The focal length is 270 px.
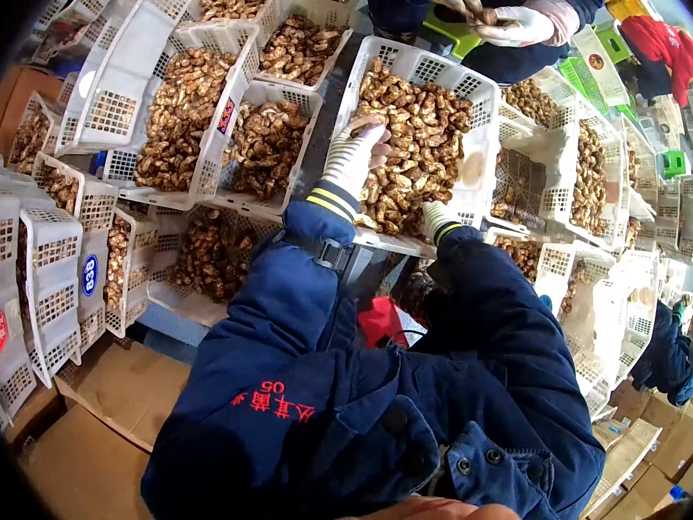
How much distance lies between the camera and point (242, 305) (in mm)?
300

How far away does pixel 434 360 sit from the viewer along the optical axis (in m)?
0.289

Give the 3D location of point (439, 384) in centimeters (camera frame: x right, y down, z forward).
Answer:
(9.2, 12.7, 23.5)

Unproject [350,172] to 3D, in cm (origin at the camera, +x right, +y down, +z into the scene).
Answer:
(0.5, -11.4, 33.5)

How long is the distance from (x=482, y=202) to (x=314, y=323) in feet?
1.520

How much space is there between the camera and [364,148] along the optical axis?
33.4 cm

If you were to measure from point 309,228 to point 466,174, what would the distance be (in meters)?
0.490

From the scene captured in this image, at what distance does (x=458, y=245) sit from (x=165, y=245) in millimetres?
863

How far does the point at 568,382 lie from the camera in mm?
181

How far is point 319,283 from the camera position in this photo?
323mm

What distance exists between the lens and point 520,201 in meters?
0.874

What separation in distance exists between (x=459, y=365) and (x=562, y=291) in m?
0.628

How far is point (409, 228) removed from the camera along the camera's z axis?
0.652 meters

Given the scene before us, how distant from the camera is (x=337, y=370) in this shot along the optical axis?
25.3cm

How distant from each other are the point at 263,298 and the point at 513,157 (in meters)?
1.037

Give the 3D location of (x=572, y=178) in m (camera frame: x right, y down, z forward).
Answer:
(0.664, -0.244, 0.544)

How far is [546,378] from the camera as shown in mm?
190
